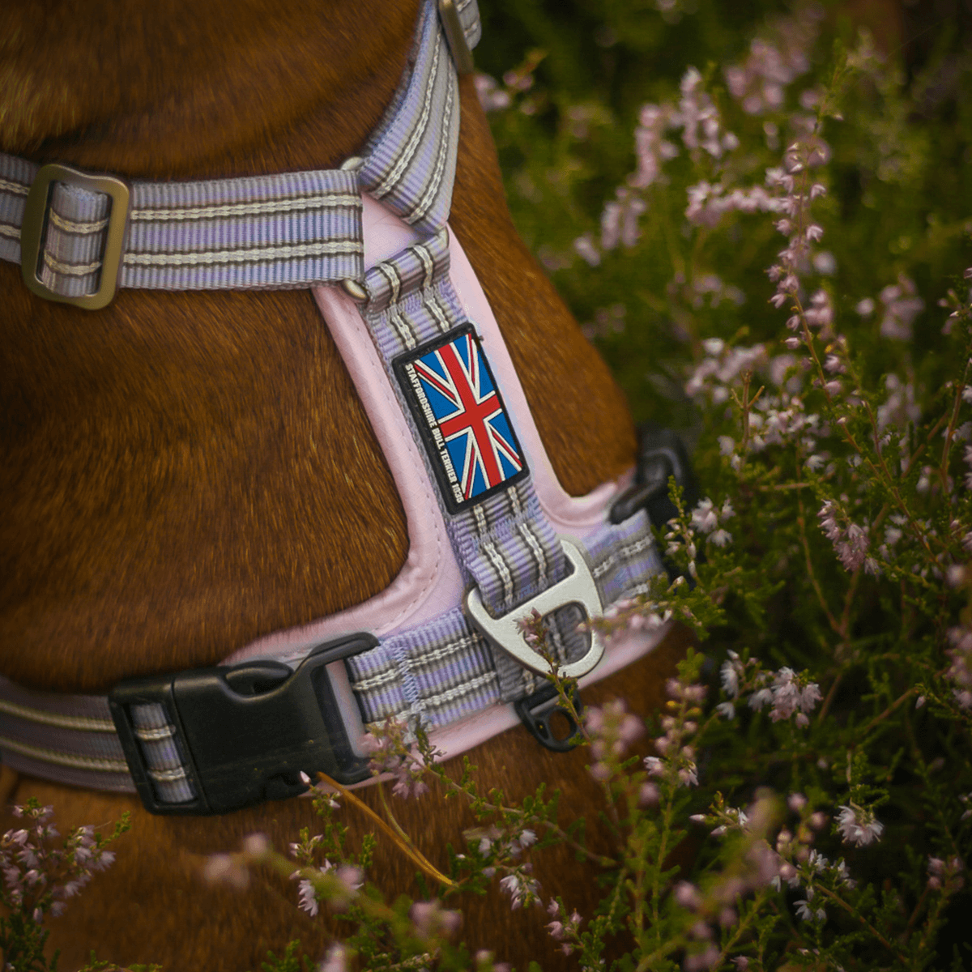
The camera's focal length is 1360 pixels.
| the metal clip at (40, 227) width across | 0.9 inches |
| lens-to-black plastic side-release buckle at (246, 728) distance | 12.5 inches |
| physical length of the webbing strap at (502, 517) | 4.2 inches |
